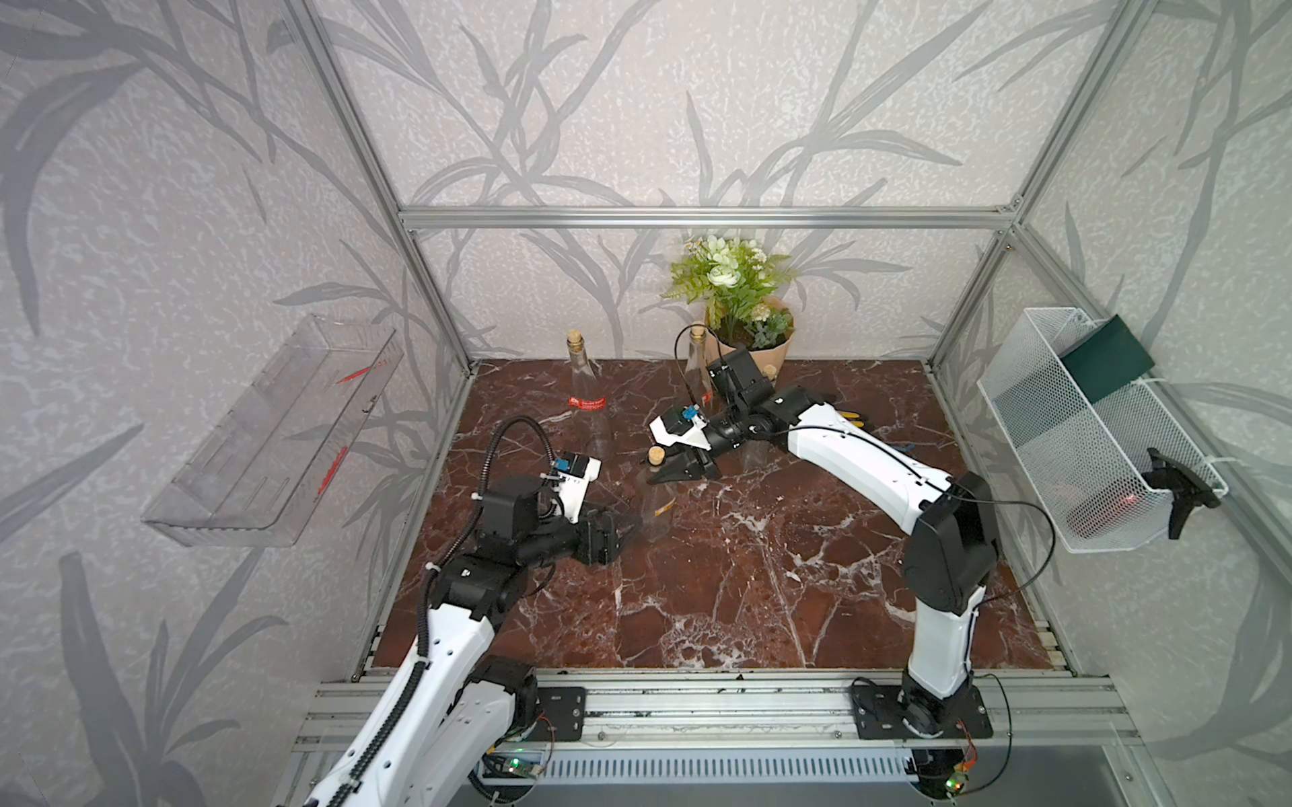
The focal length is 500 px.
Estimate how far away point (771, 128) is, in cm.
86.2
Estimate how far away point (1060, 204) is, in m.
0.880
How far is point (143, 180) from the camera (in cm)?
52.6
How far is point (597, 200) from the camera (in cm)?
95.7
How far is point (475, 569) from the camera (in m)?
0.546
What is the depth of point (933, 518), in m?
0.479
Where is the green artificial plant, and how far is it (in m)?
(738, 282), 0.960 m
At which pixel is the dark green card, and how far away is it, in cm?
(1103, 362), 74.2 cm
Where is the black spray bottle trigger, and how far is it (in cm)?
(1190, 489), 55.2 cm
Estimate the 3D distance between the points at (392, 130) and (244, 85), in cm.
21.9
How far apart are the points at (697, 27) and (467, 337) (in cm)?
81.9
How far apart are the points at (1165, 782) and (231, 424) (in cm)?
135.3
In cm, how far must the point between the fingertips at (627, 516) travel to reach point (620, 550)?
8.0
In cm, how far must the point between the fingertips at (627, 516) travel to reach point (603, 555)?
9.8
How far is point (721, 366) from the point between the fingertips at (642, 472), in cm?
19.6
